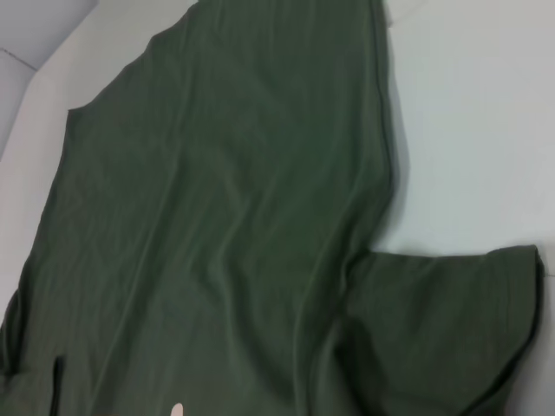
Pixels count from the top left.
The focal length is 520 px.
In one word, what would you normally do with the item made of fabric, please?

Wear

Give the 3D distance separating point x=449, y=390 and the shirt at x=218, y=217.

9.0 inches

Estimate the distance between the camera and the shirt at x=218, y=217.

16.1 inches

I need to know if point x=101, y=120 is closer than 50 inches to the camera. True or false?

True

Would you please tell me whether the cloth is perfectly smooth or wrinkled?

Somewhat wrinkled

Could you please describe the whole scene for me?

A dark green piece of clothing, which looks like a shirt, lies on a plain white surface. The fabric has several soft creases running through it and extends past the bottom of the view.

